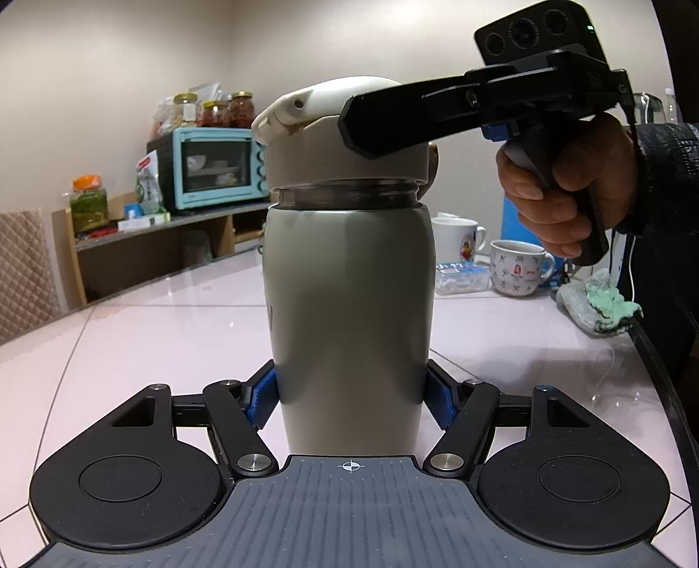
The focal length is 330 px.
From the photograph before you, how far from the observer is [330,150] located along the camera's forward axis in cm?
8.6

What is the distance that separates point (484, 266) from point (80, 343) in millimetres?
564

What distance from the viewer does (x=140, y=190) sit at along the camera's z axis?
96.9cm

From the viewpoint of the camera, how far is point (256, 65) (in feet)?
3.87

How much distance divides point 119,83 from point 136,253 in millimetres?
698

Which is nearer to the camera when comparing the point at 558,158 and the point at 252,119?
the point at 558,158

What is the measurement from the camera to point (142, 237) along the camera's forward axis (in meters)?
1.05

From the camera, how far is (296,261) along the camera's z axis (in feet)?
0.31

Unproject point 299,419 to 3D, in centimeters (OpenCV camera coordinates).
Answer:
(-1.9, 4.8, 11.4)

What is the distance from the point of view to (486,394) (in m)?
0.09

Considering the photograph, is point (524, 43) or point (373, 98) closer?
point (373, 98)

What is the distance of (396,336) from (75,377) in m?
0.32

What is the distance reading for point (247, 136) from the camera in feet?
3.71

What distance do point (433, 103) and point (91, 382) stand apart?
33.9 cm

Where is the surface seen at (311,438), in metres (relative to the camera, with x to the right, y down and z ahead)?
(-0.015, 0.056, 0.113)

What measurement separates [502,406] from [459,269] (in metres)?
0.39

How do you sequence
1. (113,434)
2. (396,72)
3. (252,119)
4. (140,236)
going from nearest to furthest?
(113,434) < (396,72) < (140,236) < (252,119)

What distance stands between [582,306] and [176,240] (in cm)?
131.5

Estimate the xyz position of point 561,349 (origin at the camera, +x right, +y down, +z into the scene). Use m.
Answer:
(0.221, 0.064, 0.289)

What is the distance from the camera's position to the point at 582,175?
0.13 meters

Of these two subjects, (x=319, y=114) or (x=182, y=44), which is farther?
(x=182, y=44)

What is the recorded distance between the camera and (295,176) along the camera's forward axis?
92mm

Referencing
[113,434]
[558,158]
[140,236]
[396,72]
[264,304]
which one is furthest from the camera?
[140,236]
